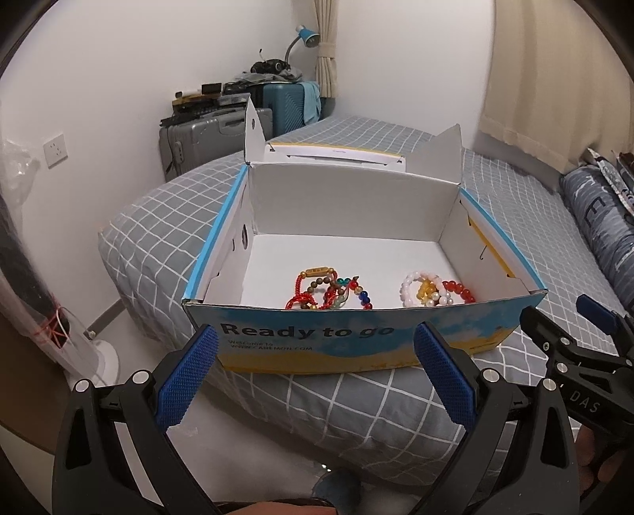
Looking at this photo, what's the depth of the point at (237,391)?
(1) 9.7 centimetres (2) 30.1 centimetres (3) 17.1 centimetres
2
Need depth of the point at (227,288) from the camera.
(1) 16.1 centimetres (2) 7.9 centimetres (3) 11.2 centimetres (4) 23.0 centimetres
4
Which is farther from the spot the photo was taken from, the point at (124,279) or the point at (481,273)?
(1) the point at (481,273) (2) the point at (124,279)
2
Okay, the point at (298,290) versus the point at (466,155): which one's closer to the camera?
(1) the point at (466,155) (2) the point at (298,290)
2
